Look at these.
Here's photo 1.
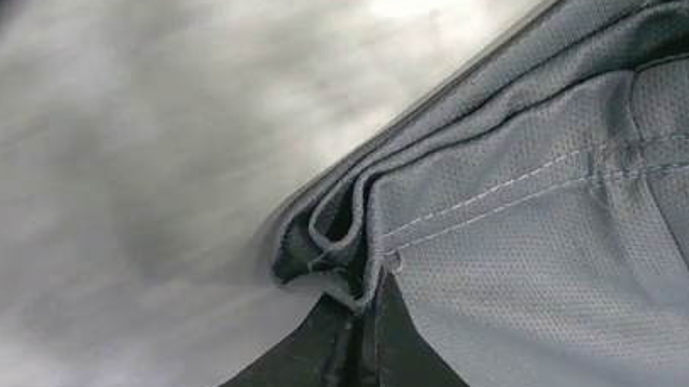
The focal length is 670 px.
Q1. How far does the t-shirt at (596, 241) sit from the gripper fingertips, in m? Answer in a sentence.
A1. The separation between the fingertips and the t-shirt at (596, 241) measures 0.056 metres.

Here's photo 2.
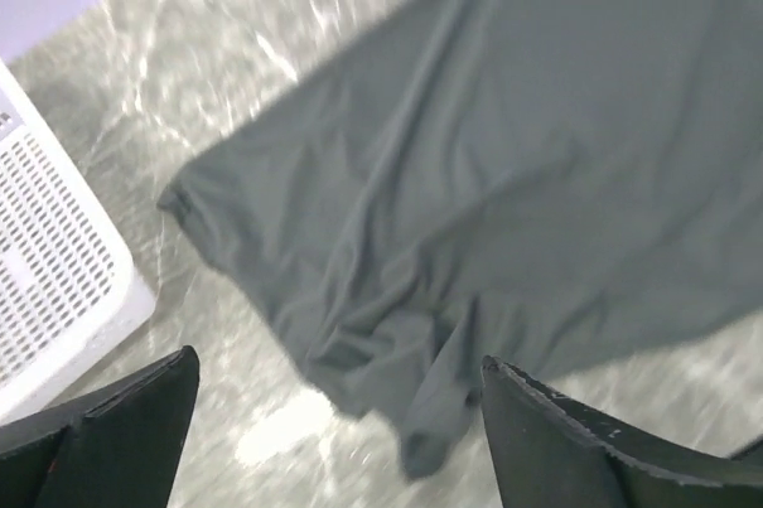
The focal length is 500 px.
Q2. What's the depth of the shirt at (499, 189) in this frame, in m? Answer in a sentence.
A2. The shirt at (499, 189) has a depth from the camera of 0.412 metres.

